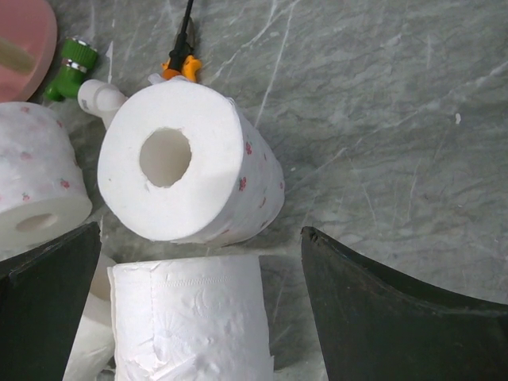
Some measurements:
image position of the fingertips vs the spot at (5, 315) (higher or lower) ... higher
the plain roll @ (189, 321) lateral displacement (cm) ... 0.8 to the left
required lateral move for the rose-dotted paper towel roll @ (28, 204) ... left
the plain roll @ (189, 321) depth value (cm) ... 21.2
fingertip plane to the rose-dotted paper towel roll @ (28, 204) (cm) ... 10.4
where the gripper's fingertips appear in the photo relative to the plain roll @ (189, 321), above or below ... above
